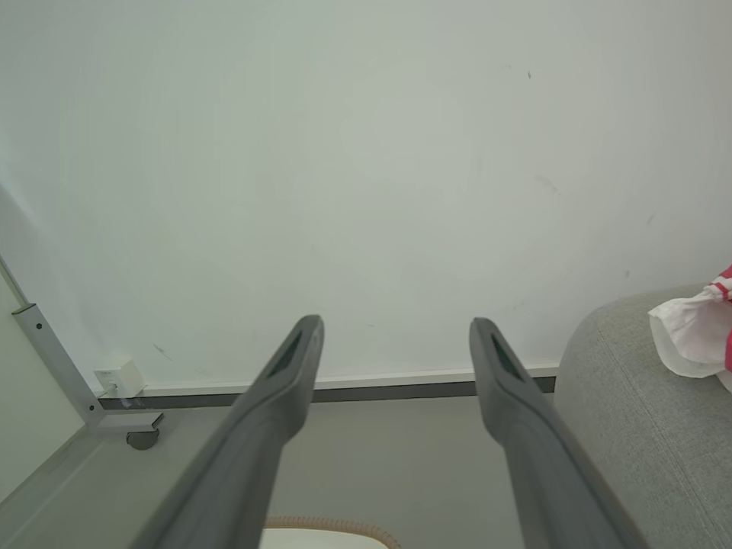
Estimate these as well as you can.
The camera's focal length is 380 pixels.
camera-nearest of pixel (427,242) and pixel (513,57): Pixel (513,57)
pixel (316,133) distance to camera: 646 millimetres
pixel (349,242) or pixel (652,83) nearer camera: Pixel (652,83)
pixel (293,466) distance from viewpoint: 724 millimetres
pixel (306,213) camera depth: 705 millimetres
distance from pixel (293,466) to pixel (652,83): 885 millimetres
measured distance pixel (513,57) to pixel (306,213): 416 millimetres
